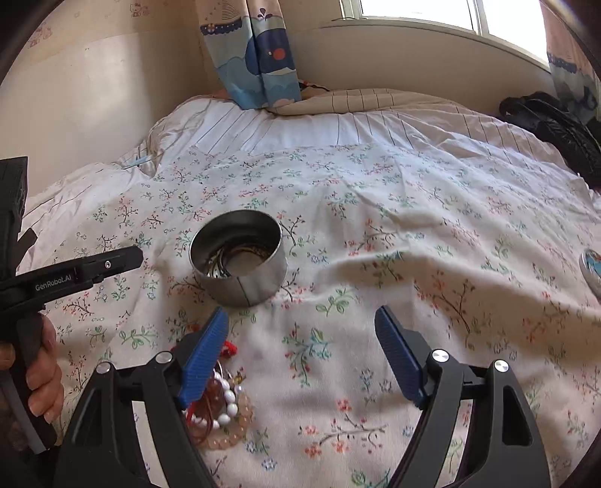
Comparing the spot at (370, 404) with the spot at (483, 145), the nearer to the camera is the spot at (370, 404).
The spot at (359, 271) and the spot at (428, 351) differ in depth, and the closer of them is the spot at (428, 351).
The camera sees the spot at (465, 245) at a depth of 19.9 cm.
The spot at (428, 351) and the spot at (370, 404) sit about 9.0 cm from each other.
